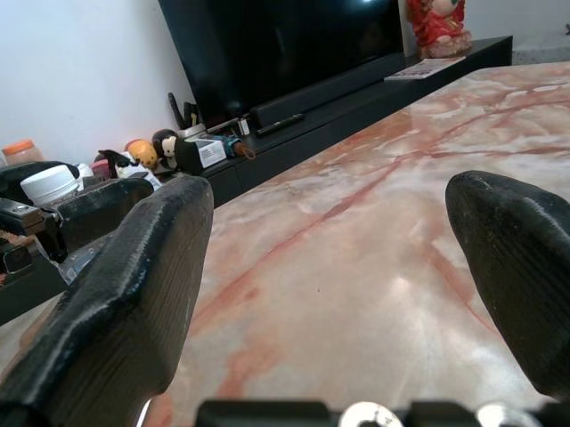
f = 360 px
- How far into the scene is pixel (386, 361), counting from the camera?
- 19.8cm
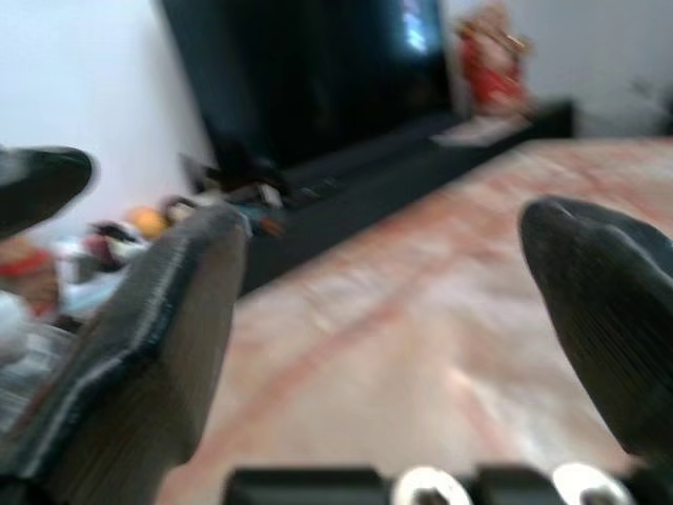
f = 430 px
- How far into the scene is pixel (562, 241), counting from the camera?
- 8.1cm
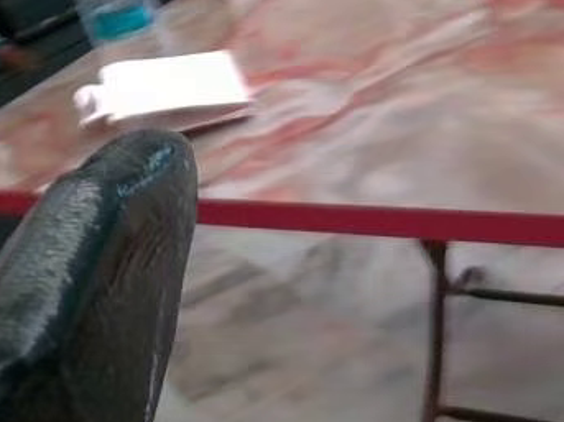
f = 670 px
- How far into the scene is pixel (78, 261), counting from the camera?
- 6.4cm
